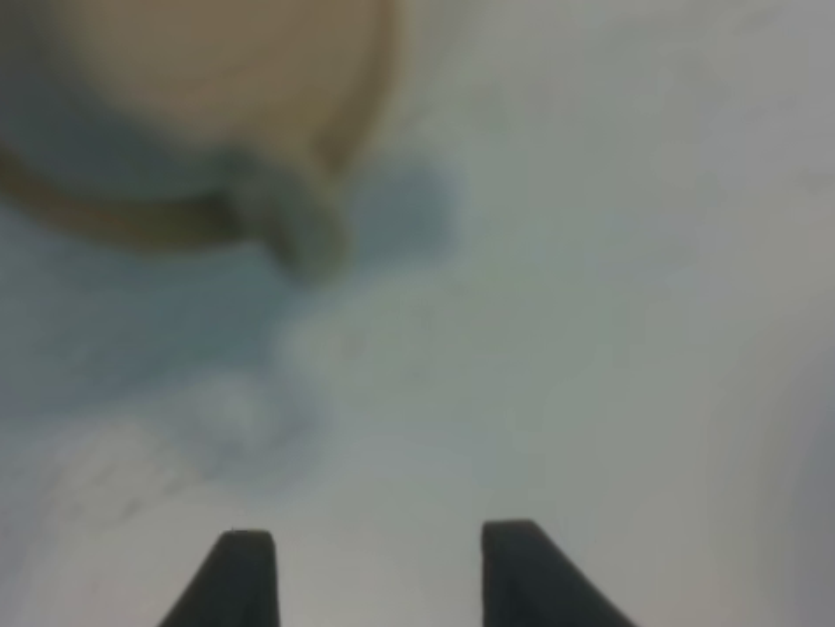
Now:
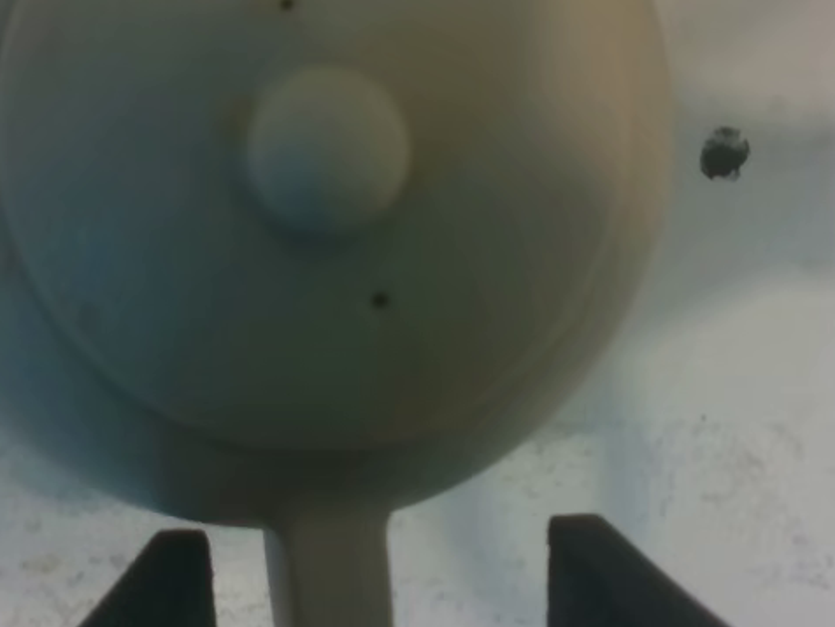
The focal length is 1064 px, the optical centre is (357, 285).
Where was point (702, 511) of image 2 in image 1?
[558, 145]
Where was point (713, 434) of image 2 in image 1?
[543, 94]
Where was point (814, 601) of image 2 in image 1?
[659, 176]
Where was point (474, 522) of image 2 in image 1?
[414, 205]
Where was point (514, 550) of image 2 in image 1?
[448, 214]
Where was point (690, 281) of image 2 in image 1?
[485, 2]
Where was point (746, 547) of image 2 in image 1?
[597, 157]
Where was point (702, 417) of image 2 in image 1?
[531, 85]
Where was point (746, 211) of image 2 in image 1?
out of view
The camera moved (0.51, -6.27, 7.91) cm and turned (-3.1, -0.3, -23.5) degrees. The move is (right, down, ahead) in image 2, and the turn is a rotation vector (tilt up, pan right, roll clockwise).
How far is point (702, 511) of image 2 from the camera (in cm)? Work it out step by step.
Match in image 1: (558, 145)
Lens distortion: small
With the camera's turn undone = (558, 145) rotated by (3.1, 0.3, 23.5) degrees = (616, 181)
Disparity in y = 181 - 511 = -330 px
Pixels from centre = 181 - 285 = -104 px
Depth = (focal length * move down - pixels from centre * move ahead) / disparity = (1064 * (-6.27) - (-104) * 7.91) / (-330) = (-6671.28 - (-822.64)) / (-330) = -5848.64 / (-330) = 17.7 cm
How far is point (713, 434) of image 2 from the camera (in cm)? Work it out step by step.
Match in image 1: (543, 94)
Lens distortion: small
With the camera's turn undone = (543, 94) rotated by (3.1, 0.3, 23.5) degrees = (623, 128)
Disparity in y = 128 - 434 = -306 px
Pixels from centre = 128 - 285 = -157 px
Depth = (focal length * move down - pixels from centre * move ahead) / disparity = (1064 * (-6.27) - (-157) * 7.91) / (-306) = (-6671.28 - (-1241.87)) / (-306) = -5429.41 / (-306) = 17.7 cm
